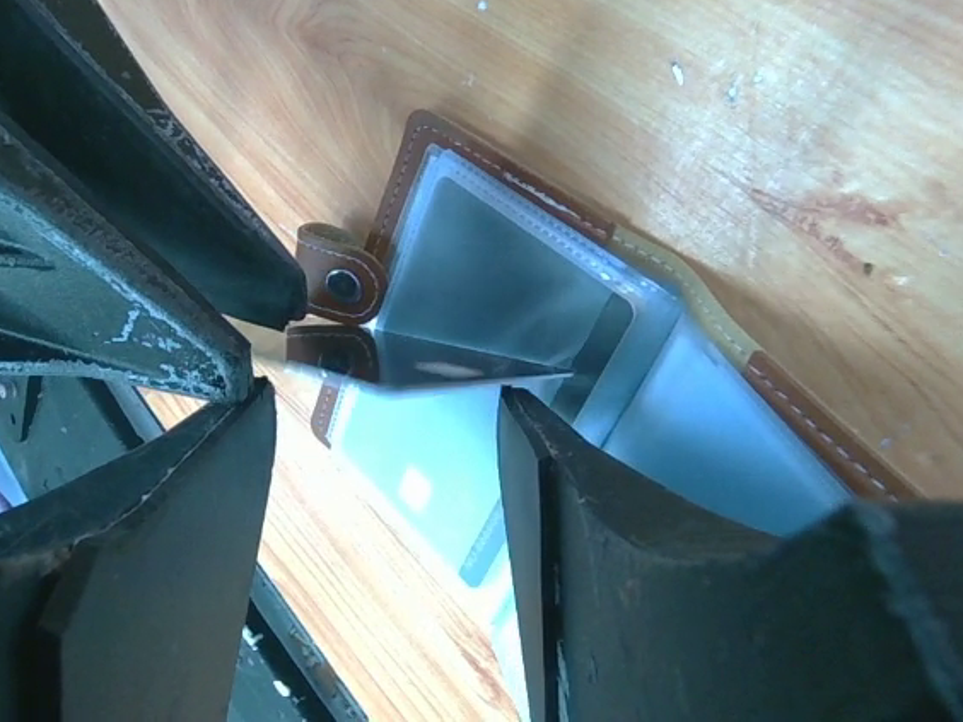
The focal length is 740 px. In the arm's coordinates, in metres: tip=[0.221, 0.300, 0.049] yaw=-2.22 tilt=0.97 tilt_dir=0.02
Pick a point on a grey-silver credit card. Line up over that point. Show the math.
Grey-silver credit card: at (386, 362)
Where the gripper would land: (490, 363)
Gap right in the image ≈ -0.003 m
Gap up in the image ≈ 0.005 m
Image right, in the arm's axes = (cos(yaw), sin(yaw)) = (cos(-2.22), sin(-2.22)) = (-0.605, -0.797)
Image up, in the arm's axes = (-sin(yaw), cos(yaw)) = (0.797, -0.605)
Move = gap right · image right + gap up · image up = -0.003 · (-0.605, -0.797) + 0.005 · (0.797, -0.605) = (0.006, -0.001) m
Target = tip + move = (0.221, 0.300) + (0.006, -0.001) = (0.227, 0.299) m
Distance to move = √(0.006² + (-0.001)²) = 0.006 m
Lined up already (within 0.02 m)? 0.006 < 0.02, so yes
